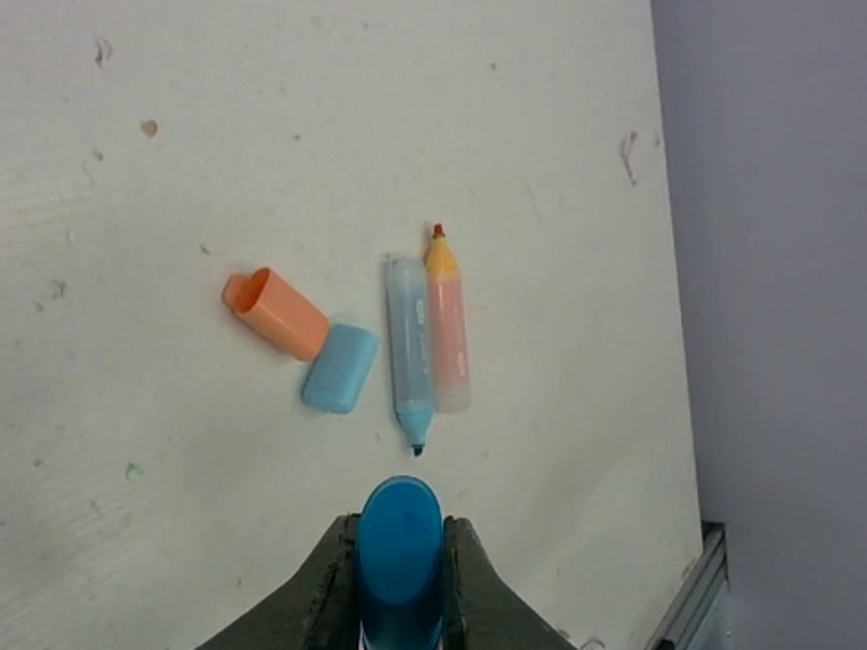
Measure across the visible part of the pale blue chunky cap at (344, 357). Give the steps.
Actual size ~ 4.2 cm
Edges: (321, 411), (358, 327)
Apparent size = sqrt((358 - 321)**2 + (411 - 327)**2) = 92 px
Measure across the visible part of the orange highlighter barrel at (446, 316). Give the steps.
Actual size ~ 10.3 cm
Edges: (439, 223), (454, 410)
Apparent size = sqrt((454 - 439)**2 + (410 - 223)**2) = 188 px
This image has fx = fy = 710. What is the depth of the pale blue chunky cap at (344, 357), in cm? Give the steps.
Distance = focal length * actual size / apparent size = 710 * 4.2 / 92 = 32.4 cm
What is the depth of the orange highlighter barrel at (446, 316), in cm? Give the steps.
Distance = focal length * actual size / apparent size = 710 * 10.3 / 188 = 38.9 cm
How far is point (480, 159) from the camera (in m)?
0.43
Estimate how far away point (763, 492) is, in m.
0.79
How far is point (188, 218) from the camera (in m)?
0.27
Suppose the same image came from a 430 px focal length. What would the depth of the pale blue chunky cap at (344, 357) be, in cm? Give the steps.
Distance = focal length * actual size / apparent size = 430 * 4.2 / 92 = 19.6 cm
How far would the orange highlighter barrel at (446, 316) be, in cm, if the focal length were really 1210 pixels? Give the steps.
Distance = focal length * actual size / apparent size = 1210 * 10.3 / 188 = 66.3 cm
